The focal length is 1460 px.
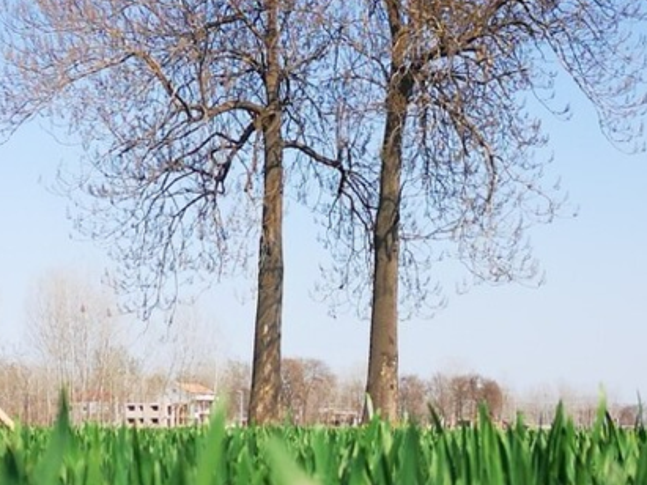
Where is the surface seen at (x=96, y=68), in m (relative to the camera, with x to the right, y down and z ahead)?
(-3.16, -2.44, 20.19)

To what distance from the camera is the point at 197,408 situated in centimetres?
2955

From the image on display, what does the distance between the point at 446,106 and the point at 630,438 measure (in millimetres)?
17204

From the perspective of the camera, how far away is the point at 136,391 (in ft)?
115

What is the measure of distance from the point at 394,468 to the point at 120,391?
32.5 meters

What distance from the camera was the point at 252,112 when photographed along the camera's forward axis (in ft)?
69.0

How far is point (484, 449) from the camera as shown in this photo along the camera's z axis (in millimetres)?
2393

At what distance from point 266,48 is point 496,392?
481 inches

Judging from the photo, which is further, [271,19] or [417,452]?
[271,19]

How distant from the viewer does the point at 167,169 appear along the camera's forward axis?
20.8 metres

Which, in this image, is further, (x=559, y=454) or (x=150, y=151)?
(x=150, y=151)

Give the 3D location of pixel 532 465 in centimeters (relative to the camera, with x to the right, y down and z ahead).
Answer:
(29, 32, 216)

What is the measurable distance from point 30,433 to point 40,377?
113 feet

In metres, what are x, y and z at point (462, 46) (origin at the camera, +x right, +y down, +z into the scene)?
(1.87, -2.68, 20.18)

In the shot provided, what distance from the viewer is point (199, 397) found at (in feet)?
109

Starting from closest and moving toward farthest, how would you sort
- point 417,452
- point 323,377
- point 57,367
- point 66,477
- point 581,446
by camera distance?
point 417,452 < point 66,477 < point 581,446 < point 57,367 < point 323,377

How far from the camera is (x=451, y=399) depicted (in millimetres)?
31868

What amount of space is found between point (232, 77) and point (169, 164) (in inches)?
60.3

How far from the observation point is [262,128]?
68.6ft

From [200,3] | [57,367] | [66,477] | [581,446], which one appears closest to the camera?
[66,477]

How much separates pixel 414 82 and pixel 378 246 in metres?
2.38

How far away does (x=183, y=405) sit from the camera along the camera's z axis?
2855 cm

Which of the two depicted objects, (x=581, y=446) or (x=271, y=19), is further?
(x=271, y=19)
